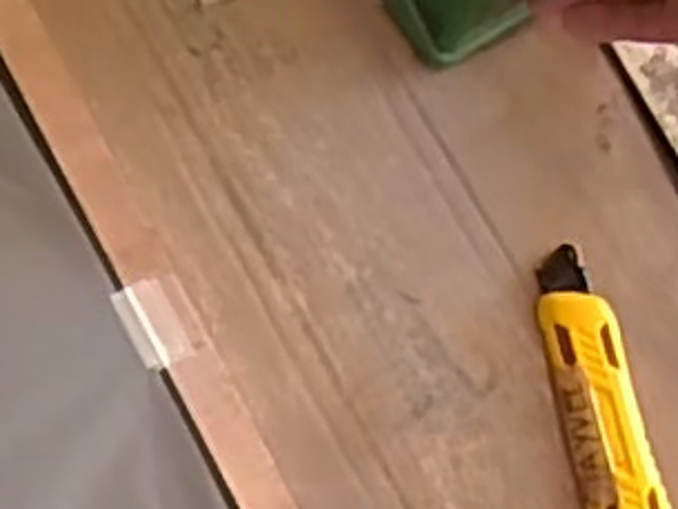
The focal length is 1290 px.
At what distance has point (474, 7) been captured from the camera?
53.6 cm

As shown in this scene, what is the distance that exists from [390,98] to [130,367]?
0.554 ft

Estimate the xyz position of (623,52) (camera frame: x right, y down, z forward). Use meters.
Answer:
(0.130, -0.093, 0.600)

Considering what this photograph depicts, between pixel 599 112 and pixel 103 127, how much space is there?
0.225 m

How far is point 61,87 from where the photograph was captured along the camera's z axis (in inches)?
22.56

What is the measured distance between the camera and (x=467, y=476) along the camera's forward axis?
0.562 metres

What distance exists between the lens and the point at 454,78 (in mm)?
590

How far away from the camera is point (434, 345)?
56.9 cm

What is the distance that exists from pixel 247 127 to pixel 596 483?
0.708 feet

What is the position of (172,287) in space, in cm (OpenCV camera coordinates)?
(-7.3, 1.5, 56.1)

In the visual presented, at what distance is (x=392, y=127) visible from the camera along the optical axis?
1.919 ft

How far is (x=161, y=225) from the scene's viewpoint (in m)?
0.568

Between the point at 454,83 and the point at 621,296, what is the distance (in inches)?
4.75

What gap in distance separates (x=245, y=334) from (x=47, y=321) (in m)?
0.086

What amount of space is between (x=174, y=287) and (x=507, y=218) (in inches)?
5.96

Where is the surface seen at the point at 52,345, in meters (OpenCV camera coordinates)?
(-0.124, 0.039, 0.549)

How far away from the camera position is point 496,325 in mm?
571

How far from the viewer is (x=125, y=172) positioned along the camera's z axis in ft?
1.872
